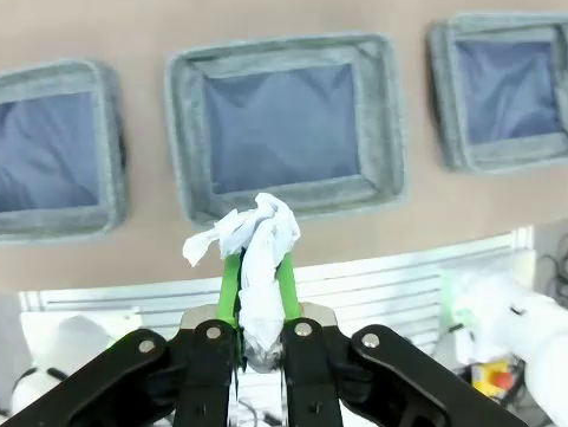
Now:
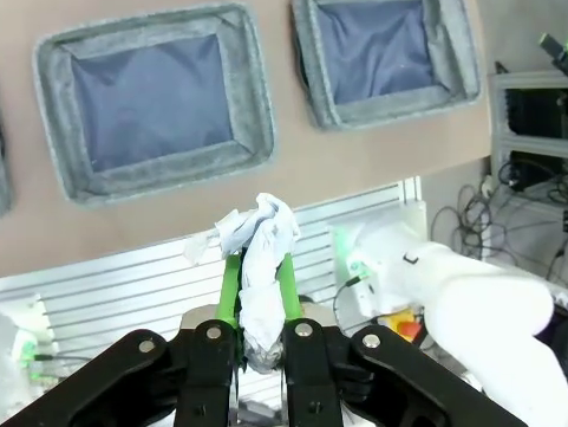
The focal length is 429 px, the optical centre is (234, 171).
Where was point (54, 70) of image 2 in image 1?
[184, 87]
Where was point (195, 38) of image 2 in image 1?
[330, 66]
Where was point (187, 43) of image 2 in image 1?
[322, 71]
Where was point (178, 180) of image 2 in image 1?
[303, 212]
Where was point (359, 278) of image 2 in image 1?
[463, 325]
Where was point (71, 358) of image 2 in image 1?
hidden
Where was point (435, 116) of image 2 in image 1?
[557, 165]
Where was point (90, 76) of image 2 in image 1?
[220, 96]
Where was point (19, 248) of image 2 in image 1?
[127, 263]
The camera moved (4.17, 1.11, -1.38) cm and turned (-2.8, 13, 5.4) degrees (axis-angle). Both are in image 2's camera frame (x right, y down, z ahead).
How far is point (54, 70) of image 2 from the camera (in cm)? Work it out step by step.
Match in image 1: (184, 87)
Lens distortion: too large to triangulate
Depth: about 53.3 cm
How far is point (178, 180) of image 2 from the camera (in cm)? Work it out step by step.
Match in image 1: (303, 212)
Lens distortion: small
Without the rotation = (303, 212) rotated by (2.8, -13, -5.4) degrees = (208, 189)
Parallax in x = 208 - 178 = 30 px
Pixels from centre = 208 - 234 = -26 px
Depth = (focal length * move right - pixels from centre * move ahead) / parallax = (429 * 4.17 - (-26) * (-1.38)) / 30 = (1788.93 - 35.88) / 30 = 1753.05 / 30 = 58.4 cm
